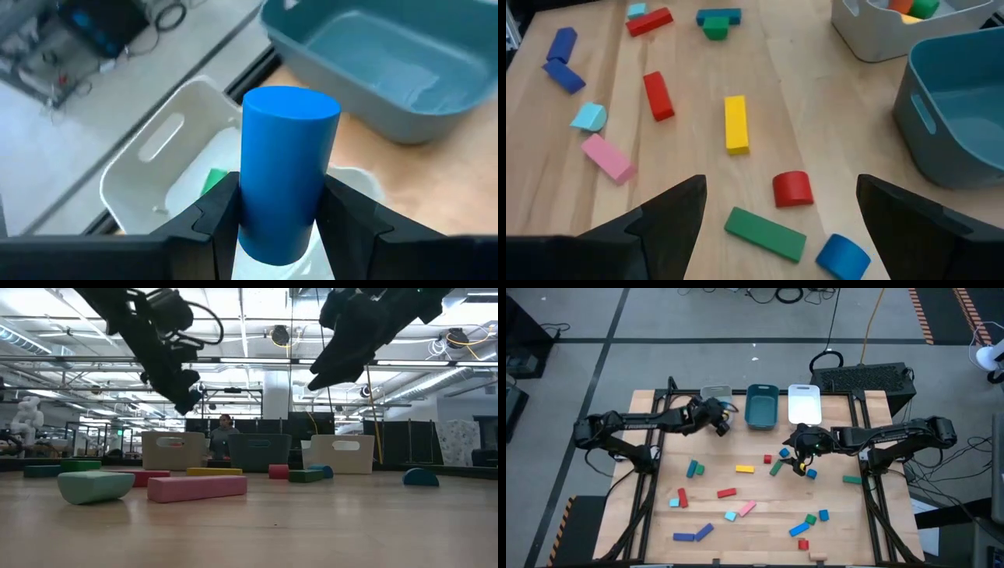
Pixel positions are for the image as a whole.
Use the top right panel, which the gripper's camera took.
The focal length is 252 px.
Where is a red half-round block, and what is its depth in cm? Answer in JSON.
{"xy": [793, 189], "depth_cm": 24.1}
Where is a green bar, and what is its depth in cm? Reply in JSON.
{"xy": [764, 233], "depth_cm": 22.9}
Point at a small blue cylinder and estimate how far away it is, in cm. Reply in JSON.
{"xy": [842, 255], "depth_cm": 20.9}
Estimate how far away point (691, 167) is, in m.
0.285
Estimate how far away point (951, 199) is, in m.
0.242
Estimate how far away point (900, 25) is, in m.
0.296
